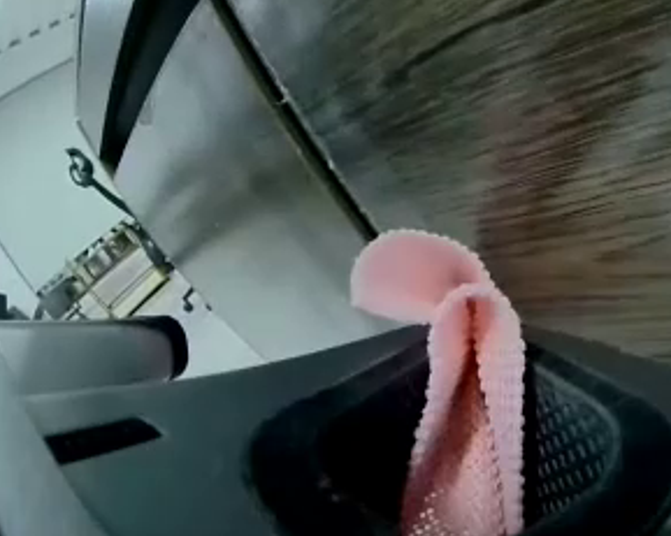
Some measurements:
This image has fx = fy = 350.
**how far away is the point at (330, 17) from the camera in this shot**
8.2 cm

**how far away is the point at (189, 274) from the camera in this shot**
43.1 cm

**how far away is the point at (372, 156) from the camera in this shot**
11.1 cm

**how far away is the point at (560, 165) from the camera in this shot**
7.0 cm

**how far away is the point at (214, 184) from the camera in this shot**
20.7 cm

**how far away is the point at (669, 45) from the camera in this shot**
3.5 cm

